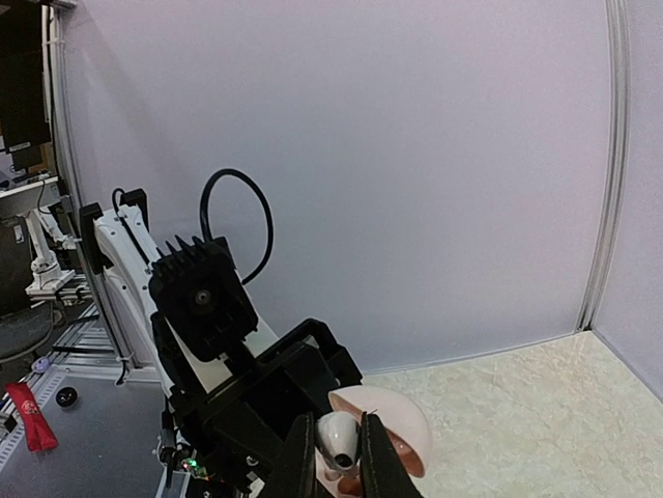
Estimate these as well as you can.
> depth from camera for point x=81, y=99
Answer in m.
0.453 m
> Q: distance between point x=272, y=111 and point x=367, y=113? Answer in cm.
14.0 cm
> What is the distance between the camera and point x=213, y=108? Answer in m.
0.483 m
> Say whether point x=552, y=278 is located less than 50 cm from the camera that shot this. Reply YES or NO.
NO
